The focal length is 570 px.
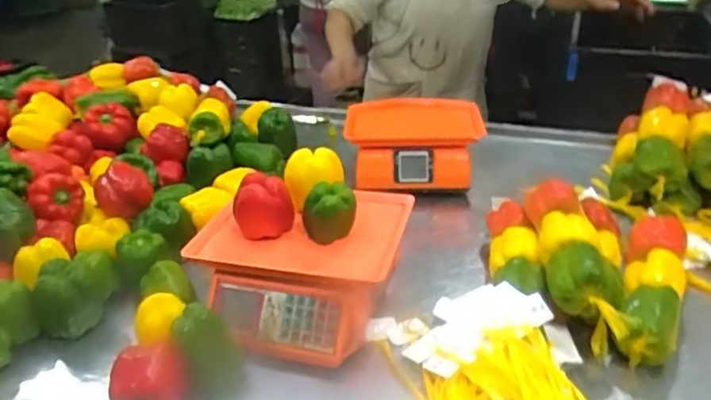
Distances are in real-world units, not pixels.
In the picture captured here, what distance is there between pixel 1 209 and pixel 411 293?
0.632m

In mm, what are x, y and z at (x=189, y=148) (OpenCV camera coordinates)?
(-330, -102, 1134)

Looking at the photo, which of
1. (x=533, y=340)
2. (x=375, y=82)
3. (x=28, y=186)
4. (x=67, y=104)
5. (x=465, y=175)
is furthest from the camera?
(x=375, y=82)

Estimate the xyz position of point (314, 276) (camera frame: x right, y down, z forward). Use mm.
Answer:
(-54, 101, 753)

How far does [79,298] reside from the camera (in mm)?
812

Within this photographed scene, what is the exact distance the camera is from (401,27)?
60.97 inches

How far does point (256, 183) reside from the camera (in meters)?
0.797

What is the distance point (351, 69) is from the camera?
1.367 metres

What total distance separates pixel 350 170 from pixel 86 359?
1.918 ft

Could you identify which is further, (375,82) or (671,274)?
(375,82)

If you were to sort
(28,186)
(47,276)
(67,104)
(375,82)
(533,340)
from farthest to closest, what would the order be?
(375,82) > (67,104) > (28,186) > (47,276) > (533,340)

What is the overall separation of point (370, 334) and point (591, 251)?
1.052 ft

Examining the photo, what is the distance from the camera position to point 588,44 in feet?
5.202

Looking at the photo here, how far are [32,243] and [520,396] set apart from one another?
2.443 ft

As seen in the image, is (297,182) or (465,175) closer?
(297,182)

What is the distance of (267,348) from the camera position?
76.0 cm

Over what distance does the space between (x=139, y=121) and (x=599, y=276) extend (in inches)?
37.34

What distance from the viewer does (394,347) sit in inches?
30.86

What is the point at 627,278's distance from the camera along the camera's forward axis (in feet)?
2.709

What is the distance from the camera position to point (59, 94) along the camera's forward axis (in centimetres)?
129.8

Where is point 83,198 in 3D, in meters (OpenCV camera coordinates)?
(-0.456, -0.003, 0.960)

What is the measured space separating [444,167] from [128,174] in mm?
583

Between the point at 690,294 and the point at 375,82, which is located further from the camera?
the point at 375,82
